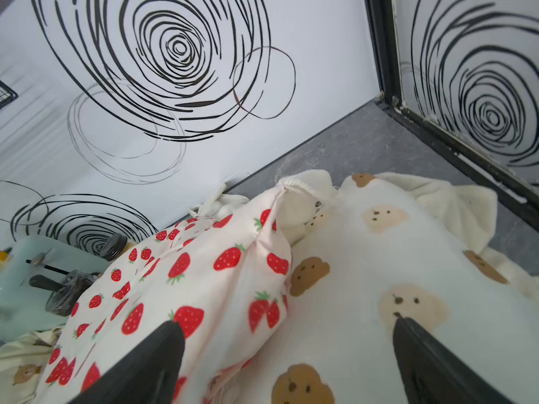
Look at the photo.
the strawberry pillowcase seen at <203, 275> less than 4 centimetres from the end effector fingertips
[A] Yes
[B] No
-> B
